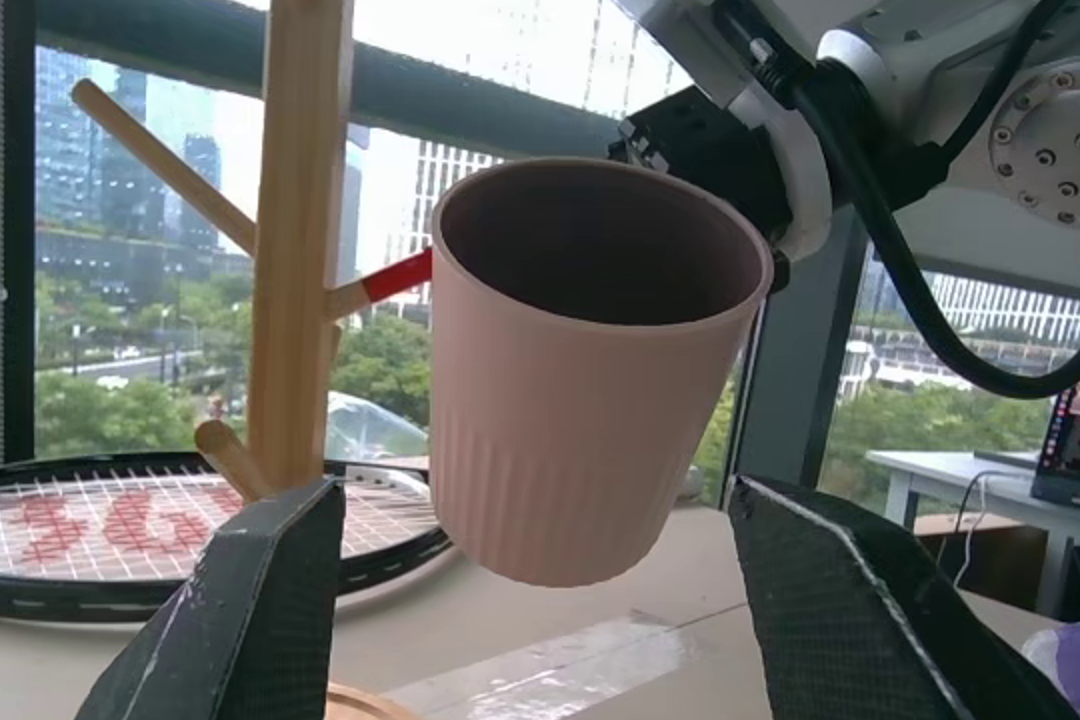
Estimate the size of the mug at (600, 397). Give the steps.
Physical size ~ 10.9 cm
Endpoints: (599, 581), (603, 163)
Apparent size = sqrt((603 - 599)**2 + (581 - 163)**2) = 418 px
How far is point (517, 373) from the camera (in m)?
0.161
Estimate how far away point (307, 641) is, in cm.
8.2
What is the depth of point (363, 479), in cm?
59.7
